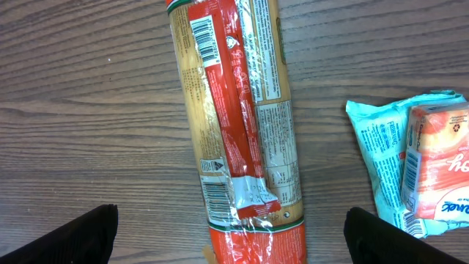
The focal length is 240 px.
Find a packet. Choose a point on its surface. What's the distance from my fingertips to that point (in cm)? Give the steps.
Where the fingertips would meet: at (231, 218), depth ≈ 9.5 cm
Packet: at (435, 184), depth ≈ 15.0 cm
Forward = object depth - fingertip depth = 15.0 - 9.5 = 5.5 cm
Right of the fingertips ≈ 13.0 cm
Down from the fingertips ≈ -0.1 cm
Straight-line distance = √(forward² + right² + down²) = √(5.5² + 13.0² + (-0.1)²) = 14.1 cm
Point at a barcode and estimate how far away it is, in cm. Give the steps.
Location: (201, 25)
Edges: (200, 18), (214, 64)
Size in pixels = √((214 - 200)² + (64 - 18)²) = 48 px
True size ≈ 3.2 cm
Depth = focal length × true size / size in pixels = 240 × 3.2 / 48 = 16.0 cm
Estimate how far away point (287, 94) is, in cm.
17.9
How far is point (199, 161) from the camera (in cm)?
19.6
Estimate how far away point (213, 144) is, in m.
0.183
